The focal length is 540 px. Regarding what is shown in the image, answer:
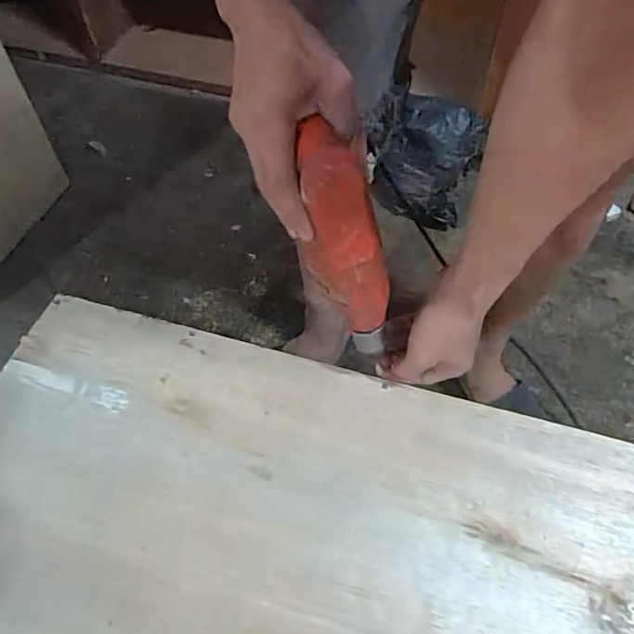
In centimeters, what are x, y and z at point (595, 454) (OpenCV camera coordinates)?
(25.4, 12.5, 49.7)

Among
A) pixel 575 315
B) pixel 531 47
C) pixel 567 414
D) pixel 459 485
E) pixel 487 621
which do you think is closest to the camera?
pixel 531 47

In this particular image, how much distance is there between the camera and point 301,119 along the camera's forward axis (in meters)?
0.380

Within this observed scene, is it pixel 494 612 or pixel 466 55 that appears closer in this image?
pixel 494 612

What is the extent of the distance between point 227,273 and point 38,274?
0.369 m

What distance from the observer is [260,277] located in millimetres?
1008

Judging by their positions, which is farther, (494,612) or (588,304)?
(588,304)

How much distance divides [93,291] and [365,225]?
75.1 centimetres

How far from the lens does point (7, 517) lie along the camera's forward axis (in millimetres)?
473

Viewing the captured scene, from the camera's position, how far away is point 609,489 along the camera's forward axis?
18.68 inches

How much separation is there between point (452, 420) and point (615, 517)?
0.504 feet

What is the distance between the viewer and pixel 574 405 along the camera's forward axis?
0.852 m

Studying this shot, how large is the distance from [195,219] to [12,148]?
348mm

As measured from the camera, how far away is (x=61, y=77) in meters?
1.179

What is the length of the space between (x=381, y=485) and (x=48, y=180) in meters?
0.957

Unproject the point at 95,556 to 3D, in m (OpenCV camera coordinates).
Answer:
(-0.182, 0.198, 0.447)

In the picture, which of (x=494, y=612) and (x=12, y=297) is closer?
(x=494, y=612)

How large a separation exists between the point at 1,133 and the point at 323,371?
0.800 meters

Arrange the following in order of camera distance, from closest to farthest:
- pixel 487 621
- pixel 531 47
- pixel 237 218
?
pixel 531 47 → pixel 487 621 → pixel 237 218

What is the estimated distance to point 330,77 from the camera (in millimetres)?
385

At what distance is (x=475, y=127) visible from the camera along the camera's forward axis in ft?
3.795

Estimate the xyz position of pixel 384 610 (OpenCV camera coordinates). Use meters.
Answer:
(0.053, 0.230, 0.426)

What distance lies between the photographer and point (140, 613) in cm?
42.5
